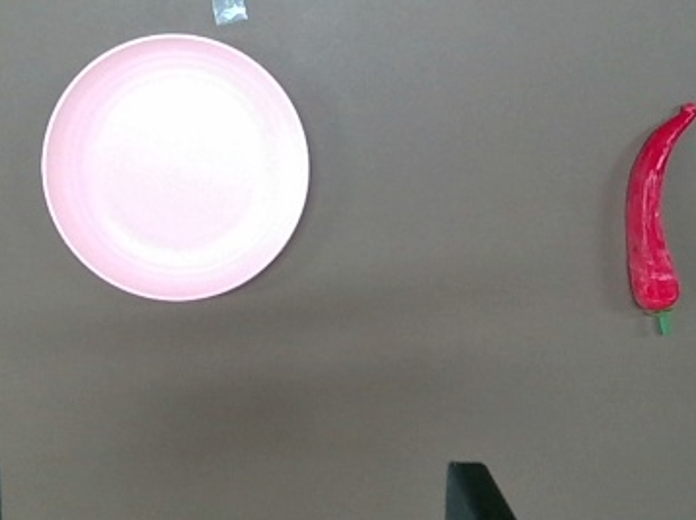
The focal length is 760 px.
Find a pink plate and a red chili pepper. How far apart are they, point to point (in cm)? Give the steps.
Pink plate: pixel (174, 154), depth ≈ 57.0 cm
Red chili pepper: pixel (654, 283), depth ≈ 56.4 cm
Gap in the image plane ≈ 37.3 cm
Depth gap = 57.0 - 56.4 = 0.6 cm
Total distance = √(gap in the image plane² + depth gap²) = √(37.3² + 0.6²) = 37.3 cm
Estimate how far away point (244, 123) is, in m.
0.568
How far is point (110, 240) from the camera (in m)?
0.572
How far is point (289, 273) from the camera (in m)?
0.586
